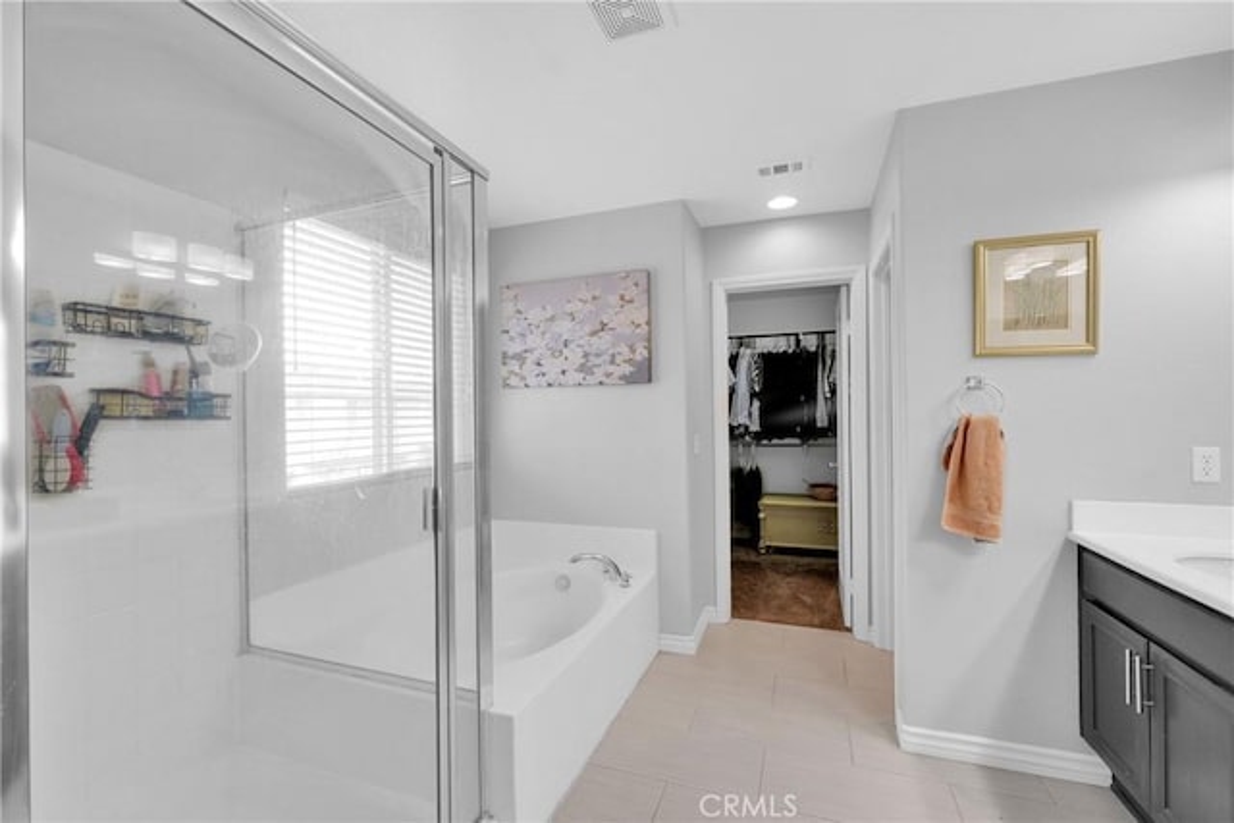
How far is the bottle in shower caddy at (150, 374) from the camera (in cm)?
116.9
